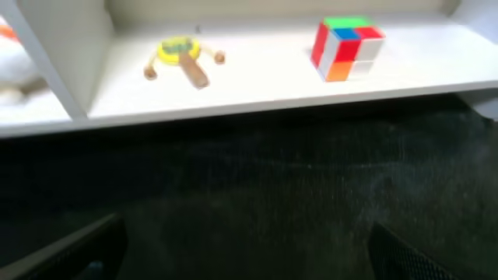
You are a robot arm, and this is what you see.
[INFO] the rattle at (183,58) left-right offset relative to the gripper: Left by 0.079 metres
[INFO] Vertical fingertip aim correction toward the cube at (346,48) (wrist cam): Up
[INFO] the cube at (346,48) left-right offset relative to the gripper: Right by 0.096 metres
[INFO] TCP to the cube at (346,48) along tool axis: 0.200 metres
[INFO] remaining stroke from the fingertips to the rattle at (183,58): 0.230 metres
[INFO] vertical error from the gripper's centerline to the rattle at (183,58), wrist view: Up by 0.021 metres
